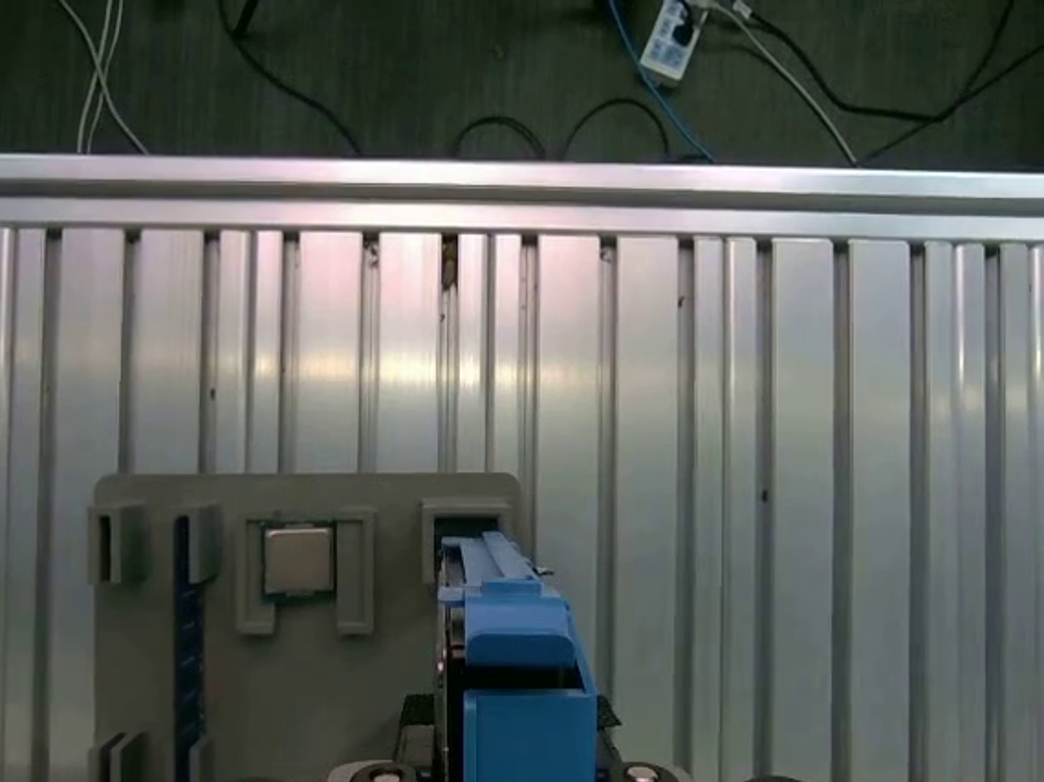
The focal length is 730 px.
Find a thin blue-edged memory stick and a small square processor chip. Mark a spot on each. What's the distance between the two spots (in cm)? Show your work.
Thin blue-edged memory stick: pixel (187, 641), depth ≈ 33.4 cm
Small square processor chip: pixel (297, 559), depth ≈ 34.4 cm
Difference across the image ≈ 6.1 cm
Depth difference = 34.4 − 33.4 = 1.0 cm
Distance = √(difference across the image² + depth difference²) = √(6.1² + 1.0²) = 6.2 cm
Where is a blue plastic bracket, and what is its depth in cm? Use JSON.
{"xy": [521, 733], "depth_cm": 11.6}
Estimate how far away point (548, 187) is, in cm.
36.6
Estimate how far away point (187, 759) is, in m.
0.333
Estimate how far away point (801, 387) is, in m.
0.368
